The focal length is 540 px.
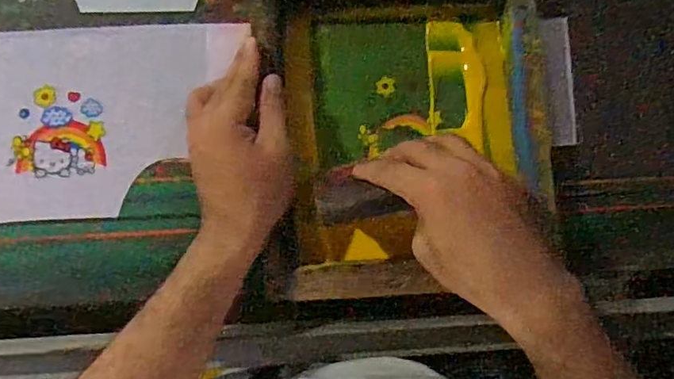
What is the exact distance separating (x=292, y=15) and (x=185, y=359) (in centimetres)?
29.1

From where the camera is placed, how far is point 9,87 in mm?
491

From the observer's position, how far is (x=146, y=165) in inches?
19.27

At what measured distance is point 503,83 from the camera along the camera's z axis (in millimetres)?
481

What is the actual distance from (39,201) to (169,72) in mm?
157

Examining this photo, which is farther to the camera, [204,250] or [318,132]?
[318,132]

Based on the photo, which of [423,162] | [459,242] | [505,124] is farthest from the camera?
[505,124]

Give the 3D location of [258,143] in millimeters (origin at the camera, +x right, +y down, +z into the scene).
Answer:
(-59, -35, 412)

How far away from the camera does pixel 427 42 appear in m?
0.486

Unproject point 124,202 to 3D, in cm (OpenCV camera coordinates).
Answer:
(-18.4, 1.1, 48.4)

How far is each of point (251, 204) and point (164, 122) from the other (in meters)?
0.141

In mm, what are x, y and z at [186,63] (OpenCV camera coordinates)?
(-136, -114, 497)

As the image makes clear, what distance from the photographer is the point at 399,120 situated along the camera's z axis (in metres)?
0.487

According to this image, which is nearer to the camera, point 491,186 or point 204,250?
point 491,186

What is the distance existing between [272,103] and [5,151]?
0.242 m

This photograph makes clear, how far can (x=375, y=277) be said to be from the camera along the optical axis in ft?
1.448

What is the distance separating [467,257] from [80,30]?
15.57 inches

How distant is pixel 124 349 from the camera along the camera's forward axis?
0.371m

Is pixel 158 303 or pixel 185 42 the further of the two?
pixel 185 42

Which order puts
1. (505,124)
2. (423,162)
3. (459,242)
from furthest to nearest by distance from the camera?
(505,124), (423,162), (459,242)

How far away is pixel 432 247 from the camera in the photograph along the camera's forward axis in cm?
35.2

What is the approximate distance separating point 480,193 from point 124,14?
36.3cm

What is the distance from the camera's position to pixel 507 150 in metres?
0.470
